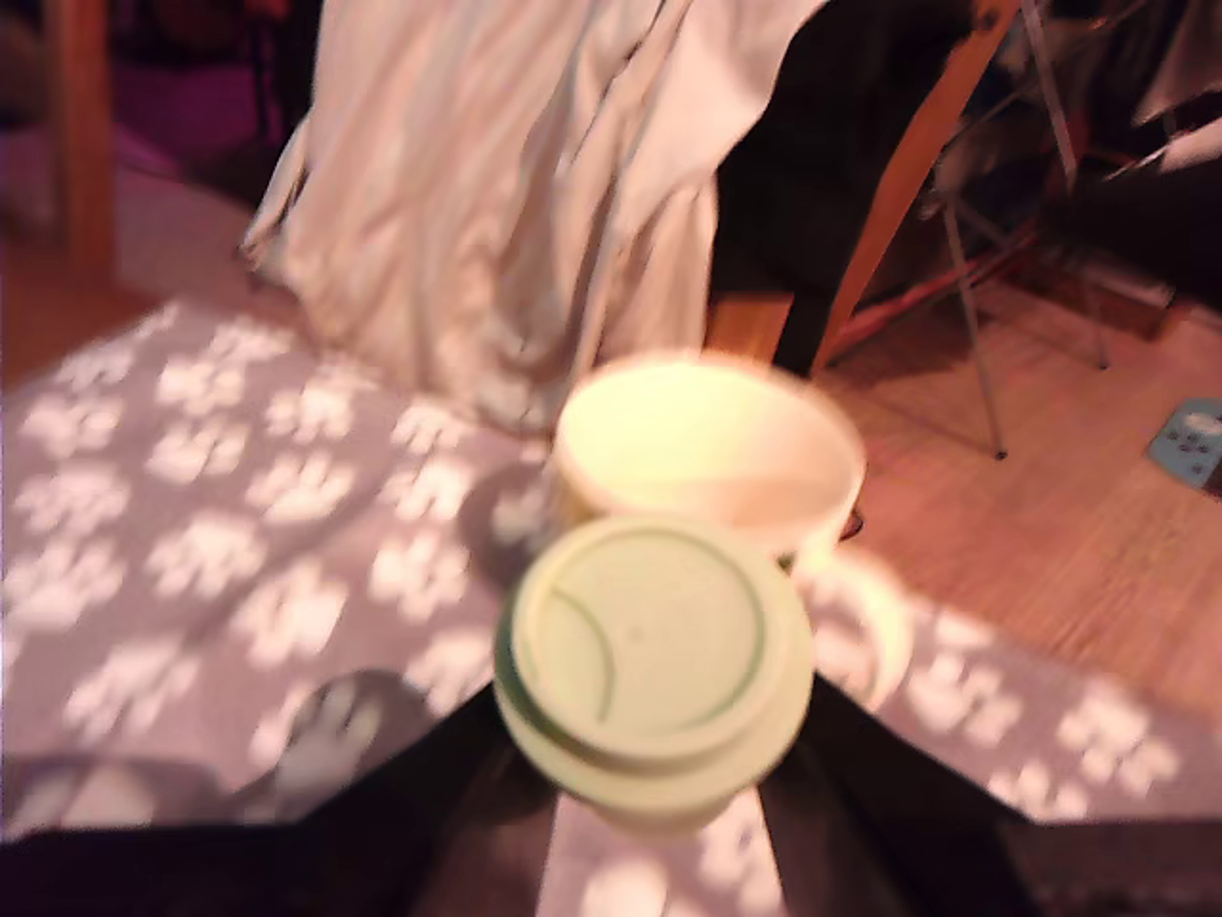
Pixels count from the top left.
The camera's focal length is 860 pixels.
Suppose a lens blur is added that grows stronger with distance from the camera. Which of the pale cream-yellow coffee capsule seen at (657, 661) or the white cup would be more blurred?

The white cup

If objects were handed over in order from the top of the image to the bottom, which of the pale cream-yellow coffee capsule seen at (657, 661) or the white cup would be handed over last?

The pale cream-yellow coffee capsule

After applying np.flipud to the image, which would appear lower, the pale cream-yellow coffee capsule seen at (657, 661) or the white cup?

The white cup

Towing the white cup and the pale cream-yellow coffee capsule seen at (657, 661) away from the lens together, is the white cup the trailing one?

No

